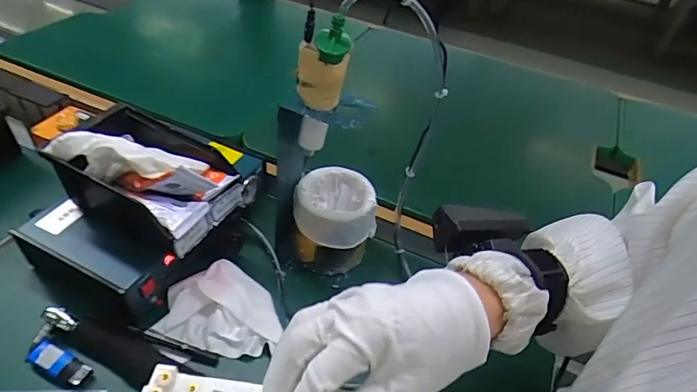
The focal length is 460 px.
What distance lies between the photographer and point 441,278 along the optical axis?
289 mm

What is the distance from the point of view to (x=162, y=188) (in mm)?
448

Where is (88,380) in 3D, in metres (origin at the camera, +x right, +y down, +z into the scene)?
(-0.241, 0.171, 0.424)

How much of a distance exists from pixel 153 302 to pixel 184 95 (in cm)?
97.2

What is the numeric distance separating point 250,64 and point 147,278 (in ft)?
2.750

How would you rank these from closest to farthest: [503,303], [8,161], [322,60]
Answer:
[503,303] → [322,60] → [8,161]

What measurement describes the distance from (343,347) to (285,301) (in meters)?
0.278

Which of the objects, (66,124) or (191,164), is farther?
(66,124)

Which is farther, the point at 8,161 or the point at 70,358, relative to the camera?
the point at 8,161

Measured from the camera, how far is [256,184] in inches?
23.20

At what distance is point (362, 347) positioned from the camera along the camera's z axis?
0.240 metres

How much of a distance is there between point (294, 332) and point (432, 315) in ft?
0.257

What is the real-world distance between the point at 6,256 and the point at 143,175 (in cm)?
19.8

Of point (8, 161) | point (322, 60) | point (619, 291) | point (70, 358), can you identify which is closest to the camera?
point (619, 291)

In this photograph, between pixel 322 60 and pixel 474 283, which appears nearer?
pixel 474 283

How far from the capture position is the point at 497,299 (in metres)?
0.272

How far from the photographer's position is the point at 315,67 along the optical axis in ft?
1.228

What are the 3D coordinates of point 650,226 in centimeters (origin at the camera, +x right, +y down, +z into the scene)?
(20.6, 2.1, 31.2)

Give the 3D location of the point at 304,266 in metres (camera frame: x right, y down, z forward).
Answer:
(-0.052, 0.083, 0.542)

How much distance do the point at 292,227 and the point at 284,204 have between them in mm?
37

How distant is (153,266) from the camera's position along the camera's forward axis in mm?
467

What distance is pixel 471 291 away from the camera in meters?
0.269

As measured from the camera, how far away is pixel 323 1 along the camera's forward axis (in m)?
2.267
